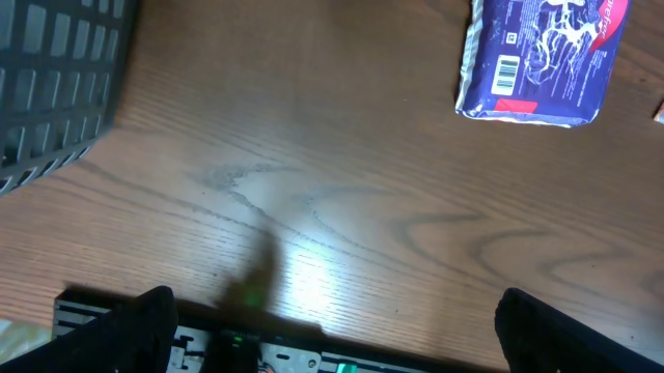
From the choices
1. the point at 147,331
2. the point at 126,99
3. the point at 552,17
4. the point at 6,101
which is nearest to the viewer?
the point at 147,331

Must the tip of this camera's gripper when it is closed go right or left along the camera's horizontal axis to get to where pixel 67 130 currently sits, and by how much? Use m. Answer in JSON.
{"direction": "left", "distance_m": 0.204}

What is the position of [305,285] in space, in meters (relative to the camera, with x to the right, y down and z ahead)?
(-0.034, 0.116, 0.398)

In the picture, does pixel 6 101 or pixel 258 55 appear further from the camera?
pixel 258 55

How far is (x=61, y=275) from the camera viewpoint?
0.374m

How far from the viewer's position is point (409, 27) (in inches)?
13.04

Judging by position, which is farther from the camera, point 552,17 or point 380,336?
point 380,336

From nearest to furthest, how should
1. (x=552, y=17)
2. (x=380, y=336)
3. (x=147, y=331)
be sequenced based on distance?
(x=147, y=331)
(x=552, y=17)
(x=380, y=336)

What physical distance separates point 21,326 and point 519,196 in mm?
596

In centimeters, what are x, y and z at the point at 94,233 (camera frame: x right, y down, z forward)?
(-26.1, 5.1, 36.4)

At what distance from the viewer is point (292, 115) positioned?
0.346 m

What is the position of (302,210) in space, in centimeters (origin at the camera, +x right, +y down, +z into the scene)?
(-3.5, 2.6, 37.3)

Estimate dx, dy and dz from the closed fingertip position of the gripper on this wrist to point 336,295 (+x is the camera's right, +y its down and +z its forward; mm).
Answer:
(4, 97, 309)

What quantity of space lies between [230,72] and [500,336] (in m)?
0.320

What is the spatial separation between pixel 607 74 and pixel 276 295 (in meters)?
0.406

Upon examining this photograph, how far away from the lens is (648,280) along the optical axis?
433mm

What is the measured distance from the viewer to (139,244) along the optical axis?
37.1 centimetres

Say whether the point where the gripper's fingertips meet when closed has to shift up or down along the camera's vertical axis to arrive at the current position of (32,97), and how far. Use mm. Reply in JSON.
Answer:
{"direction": "up", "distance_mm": 89}

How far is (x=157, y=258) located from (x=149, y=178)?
0.092 metres

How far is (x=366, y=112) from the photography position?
350 mm

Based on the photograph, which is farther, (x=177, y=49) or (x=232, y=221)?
(x=232, y=221)

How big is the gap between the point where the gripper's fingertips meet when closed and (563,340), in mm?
55

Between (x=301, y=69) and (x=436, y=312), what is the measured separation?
330 mm

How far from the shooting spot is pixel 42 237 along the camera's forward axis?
0.362 m

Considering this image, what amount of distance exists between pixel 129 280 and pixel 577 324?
429mm

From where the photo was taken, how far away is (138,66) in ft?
1.063

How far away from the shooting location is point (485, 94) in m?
0.312
